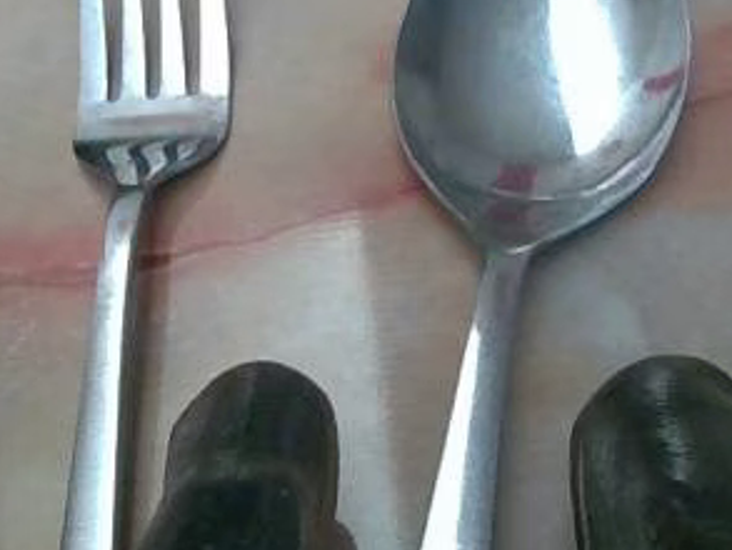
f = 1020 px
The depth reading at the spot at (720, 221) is 0.14m.
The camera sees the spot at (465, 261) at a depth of 0.13m.
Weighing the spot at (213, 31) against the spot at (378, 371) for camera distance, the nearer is the spot at (378, 371).
